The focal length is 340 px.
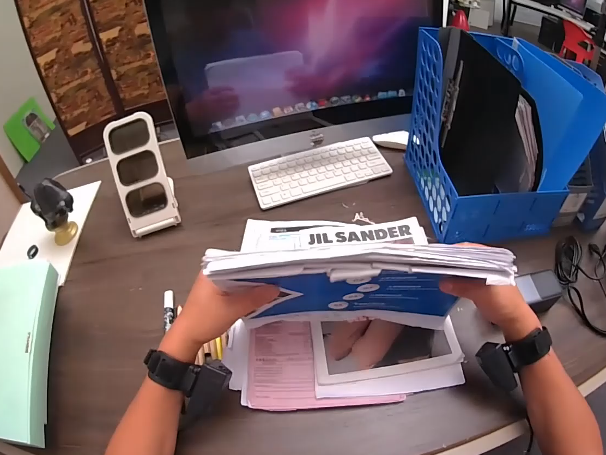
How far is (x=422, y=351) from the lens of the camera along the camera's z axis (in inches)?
16.47

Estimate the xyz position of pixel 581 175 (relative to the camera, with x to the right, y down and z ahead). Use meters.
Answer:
(0.586, -0.111, 0.520)

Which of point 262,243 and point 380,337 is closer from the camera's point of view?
point 380,337

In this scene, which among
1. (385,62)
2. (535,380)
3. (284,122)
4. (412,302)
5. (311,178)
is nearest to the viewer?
(535,380)

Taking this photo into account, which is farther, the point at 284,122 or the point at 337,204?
the point at 284,122

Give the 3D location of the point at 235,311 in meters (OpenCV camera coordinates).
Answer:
(-0.070, 0.087, 0.334)

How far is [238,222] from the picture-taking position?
1.976 feet

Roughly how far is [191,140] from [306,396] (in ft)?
2.50

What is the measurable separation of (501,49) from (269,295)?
58.4cm

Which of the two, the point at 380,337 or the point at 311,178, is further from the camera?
the point at 311,178

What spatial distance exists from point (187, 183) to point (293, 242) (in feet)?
1.02

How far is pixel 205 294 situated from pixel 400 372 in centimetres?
26.6

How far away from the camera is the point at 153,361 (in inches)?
12.56

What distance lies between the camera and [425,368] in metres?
0.40

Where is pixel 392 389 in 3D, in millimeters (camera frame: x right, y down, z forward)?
(114, 207, 382)

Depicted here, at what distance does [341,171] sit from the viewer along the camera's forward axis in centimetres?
66.8

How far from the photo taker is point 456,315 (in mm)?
448

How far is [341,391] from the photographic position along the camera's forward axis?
15.08 inches

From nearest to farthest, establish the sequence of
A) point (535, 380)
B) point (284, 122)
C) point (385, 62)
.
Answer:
1. point (535, 380)
2. point (385, 62)
3. point (284, 122)

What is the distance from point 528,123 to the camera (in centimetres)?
38.1

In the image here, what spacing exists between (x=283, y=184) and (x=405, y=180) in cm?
25.3

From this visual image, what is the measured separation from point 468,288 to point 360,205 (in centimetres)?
33.1

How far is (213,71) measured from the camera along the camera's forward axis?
0.78m
